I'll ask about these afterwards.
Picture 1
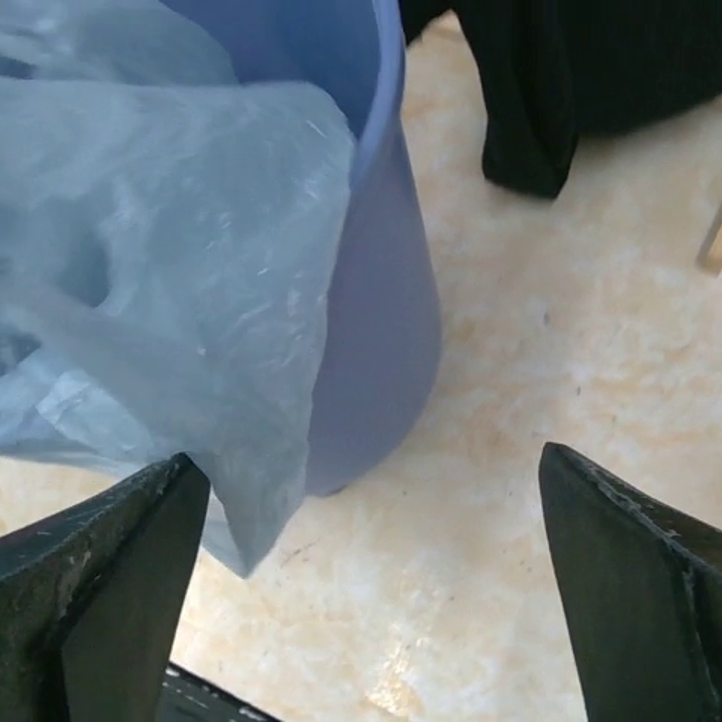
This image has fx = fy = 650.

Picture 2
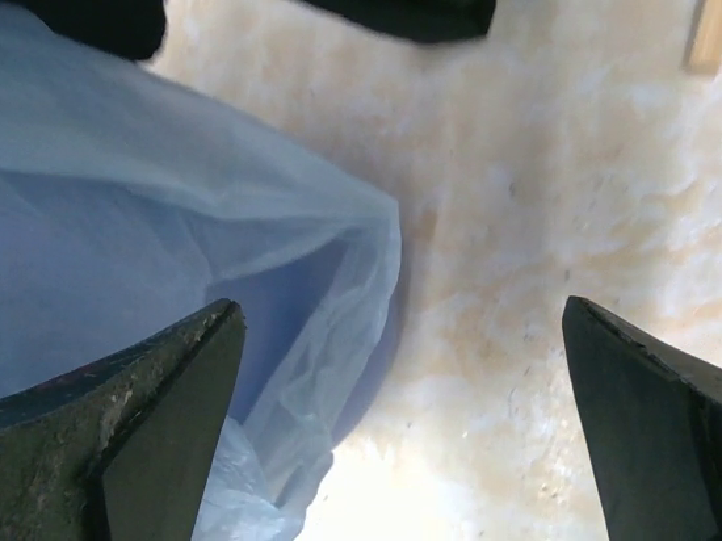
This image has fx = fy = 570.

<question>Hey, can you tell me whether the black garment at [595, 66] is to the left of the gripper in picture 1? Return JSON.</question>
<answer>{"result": false}</answer>
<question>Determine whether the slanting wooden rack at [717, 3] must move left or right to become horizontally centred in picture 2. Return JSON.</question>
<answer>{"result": "left"}</answer>
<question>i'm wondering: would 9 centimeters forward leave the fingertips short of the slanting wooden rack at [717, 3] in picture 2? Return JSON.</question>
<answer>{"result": true}</answer>
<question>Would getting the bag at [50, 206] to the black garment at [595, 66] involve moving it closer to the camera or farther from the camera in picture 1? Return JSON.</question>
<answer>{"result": "farther"}</answer>
